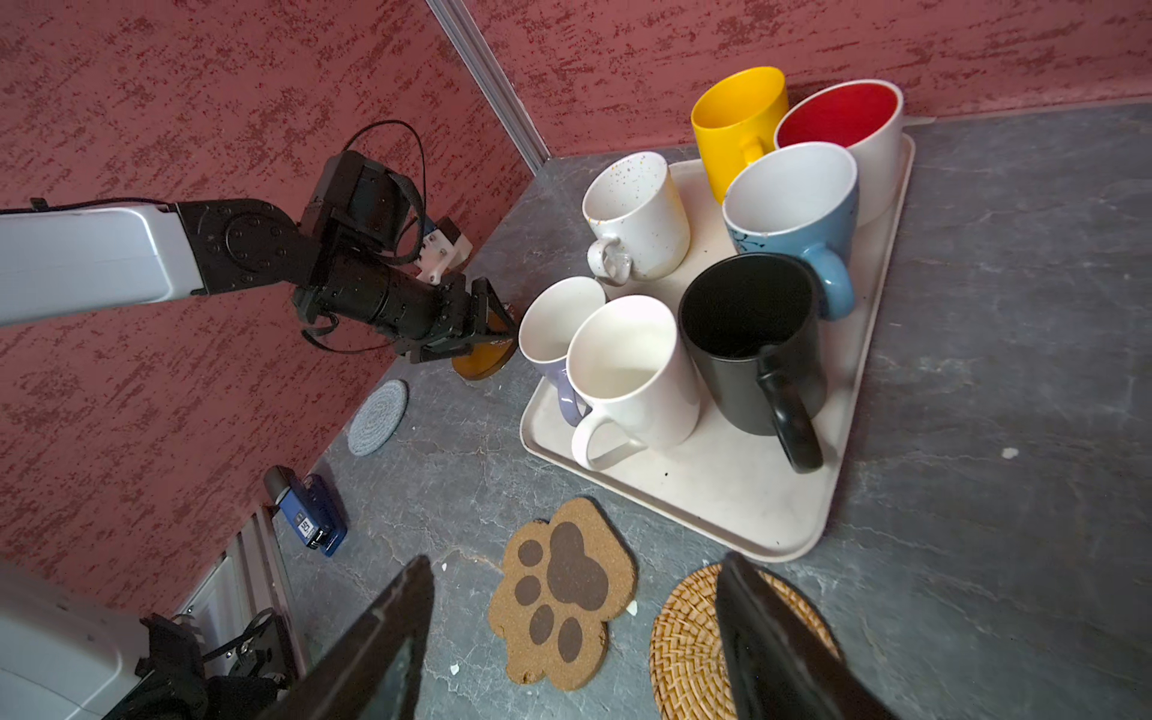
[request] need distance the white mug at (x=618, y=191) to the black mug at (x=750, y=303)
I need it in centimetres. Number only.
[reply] 20.3
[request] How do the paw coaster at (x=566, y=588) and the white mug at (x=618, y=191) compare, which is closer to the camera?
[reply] paw coaster
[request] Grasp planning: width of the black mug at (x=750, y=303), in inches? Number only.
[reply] 2.8
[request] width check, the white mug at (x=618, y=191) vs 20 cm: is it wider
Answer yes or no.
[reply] No
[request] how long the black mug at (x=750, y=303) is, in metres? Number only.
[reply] 0.119
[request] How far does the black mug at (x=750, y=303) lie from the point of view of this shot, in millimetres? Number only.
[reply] 300
